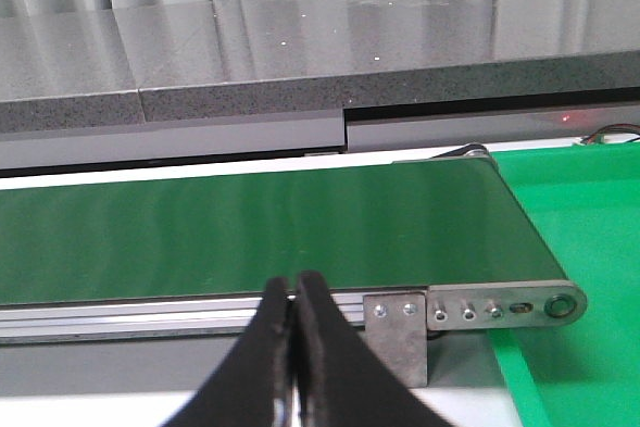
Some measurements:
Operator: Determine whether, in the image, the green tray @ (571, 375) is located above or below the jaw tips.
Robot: below
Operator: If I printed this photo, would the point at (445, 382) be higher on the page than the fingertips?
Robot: no
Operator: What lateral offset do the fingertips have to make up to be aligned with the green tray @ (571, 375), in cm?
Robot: 15.9 to the right
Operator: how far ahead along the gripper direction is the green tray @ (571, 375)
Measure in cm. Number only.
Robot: 15.4
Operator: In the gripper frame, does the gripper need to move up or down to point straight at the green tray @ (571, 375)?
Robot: down
